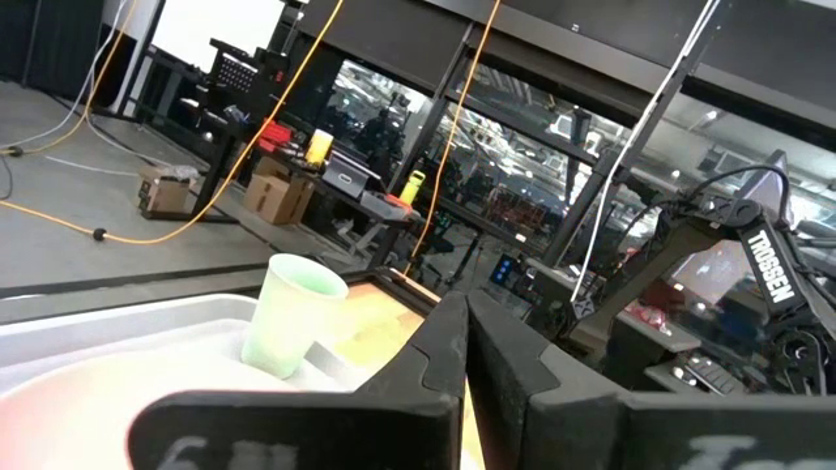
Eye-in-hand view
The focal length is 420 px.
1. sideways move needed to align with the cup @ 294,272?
From here, 14cm to the left.
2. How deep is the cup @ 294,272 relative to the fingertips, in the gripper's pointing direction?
Close to 29cm.
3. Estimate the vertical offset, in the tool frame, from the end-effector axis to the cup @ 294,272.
It's 12cm down in the gripper's frame.
